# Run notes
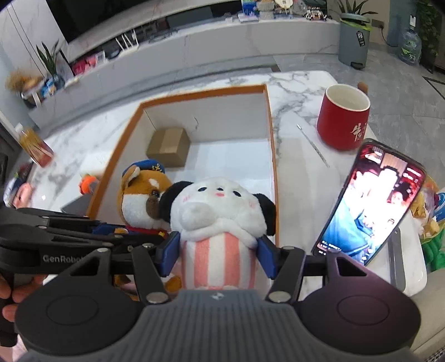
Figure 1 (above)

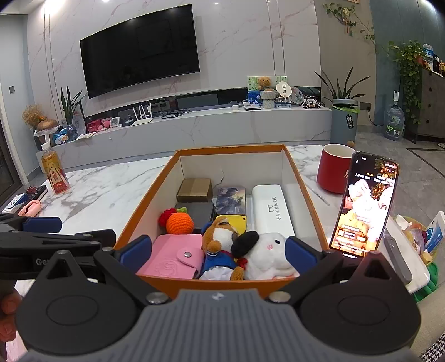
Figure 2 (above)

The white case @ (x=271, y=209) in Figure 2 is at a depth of 14.6 inches.
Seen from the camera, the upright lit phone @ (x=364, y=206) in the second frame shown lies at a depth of 9.2 inches.
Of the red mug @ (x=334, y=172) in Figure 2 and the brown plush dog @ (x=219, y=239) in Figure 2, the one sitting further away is the red mug.
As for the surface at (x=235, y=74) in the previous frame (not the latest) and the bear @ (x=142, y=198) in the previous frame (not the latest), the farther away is the surface at (x=235, y=74) in the previous frame (not the latest).
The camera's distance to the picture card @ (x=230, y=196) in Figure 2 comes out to 16.6 inches.
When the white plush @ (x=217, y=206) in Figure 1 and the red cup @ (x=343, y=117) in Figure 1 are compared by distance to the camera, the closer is the white plush.
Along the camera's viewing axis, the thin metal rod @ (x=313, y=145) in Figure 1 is 13.4 inches out.
